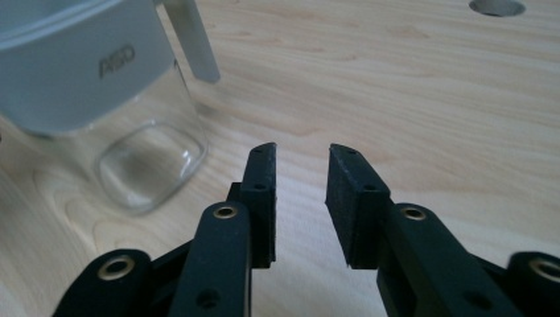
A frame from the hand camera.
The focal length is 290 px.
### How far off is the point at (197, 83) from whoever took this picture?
10.1 in

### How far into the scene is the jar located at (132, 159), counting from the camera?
8.0 in

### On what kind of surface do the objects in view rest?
A light wood-grain tabletop

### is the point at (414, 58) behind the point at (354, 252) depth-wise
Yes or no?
yes

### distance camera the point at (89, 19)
4.3 in

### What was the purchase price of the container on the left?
The photo does not show its price.

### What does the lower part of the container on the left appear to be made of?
It appears to be made of clear plastic or glass.

